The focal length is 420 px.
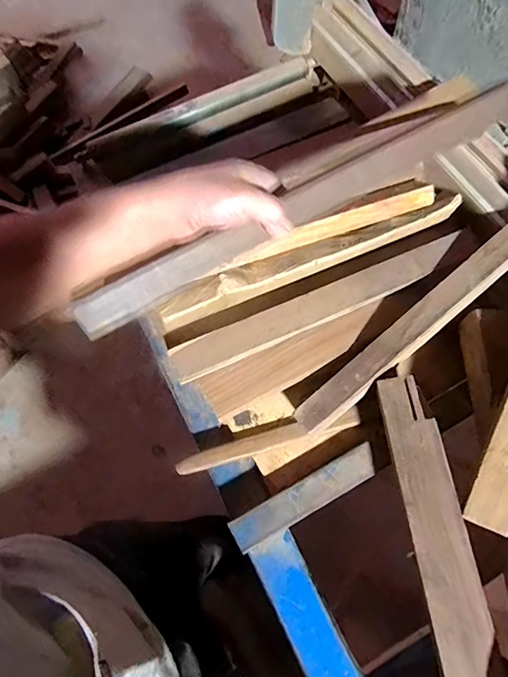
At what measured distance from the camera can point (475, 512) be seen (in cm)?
44.1

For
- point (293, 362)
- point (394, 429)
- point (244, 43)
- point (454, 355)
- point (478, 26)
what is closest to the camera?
point (394, 429)

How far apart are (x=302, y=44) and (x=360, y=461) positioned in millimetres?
755

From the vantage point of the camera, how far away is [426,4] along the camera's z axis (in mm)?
1239

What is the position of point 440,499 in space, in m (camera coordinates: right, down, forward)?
(0.201, 0.174, 0.452)

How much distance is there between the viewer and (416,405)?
1.605 feet

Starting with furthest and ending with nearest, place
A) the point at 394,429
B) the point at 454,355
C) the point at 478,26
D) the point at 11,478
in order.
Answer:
the point at 11,478 > the point at 478,26 > the point at 454,355 > the point at 394,429

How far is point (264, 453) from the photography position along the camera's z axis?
0.561m

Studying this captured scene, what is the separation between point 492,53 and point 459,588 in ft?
4.325

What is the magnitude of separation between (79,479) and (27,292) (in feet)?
4.063

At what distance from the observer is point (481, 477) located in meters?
0.446

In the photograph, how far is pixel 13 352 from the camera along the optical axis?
1.379 metres

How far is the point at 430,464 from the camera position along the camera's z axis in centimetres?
46.7

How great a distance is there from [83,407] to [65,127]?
4.140ft

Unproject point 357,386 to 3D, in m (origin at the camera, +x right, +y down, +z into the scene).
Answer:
(0.127, 0.059, 0.512)

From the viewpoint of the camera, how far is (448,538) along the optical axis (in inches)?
17.21

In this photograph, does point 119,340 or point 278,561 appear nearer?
point 278,561

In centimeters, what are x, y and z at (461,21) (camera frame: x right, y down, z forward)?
(58.0, -88.4, 116.8)

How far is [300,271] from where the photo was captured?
54.3 centimetres

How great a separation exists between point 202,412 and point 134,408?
0.969 m

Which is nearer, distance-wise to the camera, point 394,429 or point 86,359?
point 394,429

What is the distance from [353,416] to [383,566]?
2.688 feet

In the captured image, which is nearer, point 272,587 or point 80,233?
point 80,233
